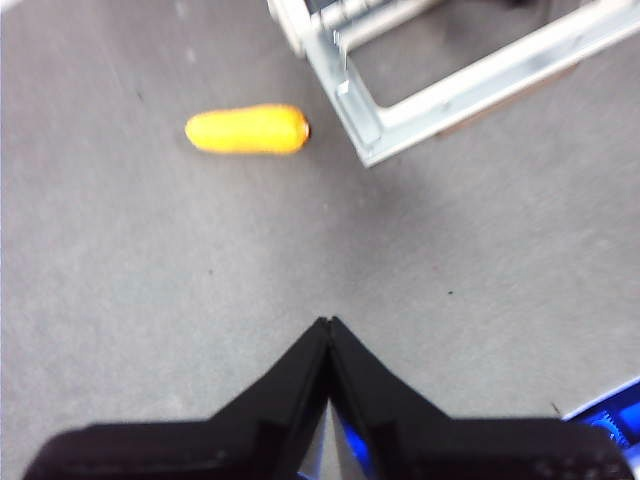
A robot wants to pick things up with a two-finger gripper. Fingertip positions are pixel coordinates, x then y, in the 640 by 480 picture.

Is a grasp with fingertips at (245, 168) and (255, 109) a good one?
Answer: Yes

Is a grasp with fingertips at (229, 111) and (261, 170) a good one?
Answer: Yes

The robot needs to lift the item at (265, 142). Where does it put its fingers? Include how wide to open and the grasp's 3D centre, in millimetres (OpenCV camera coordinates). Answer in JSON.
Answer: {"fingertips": [[251, 173], [262, 103]], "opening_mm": 82, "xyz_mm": [-74, -109, 480]}

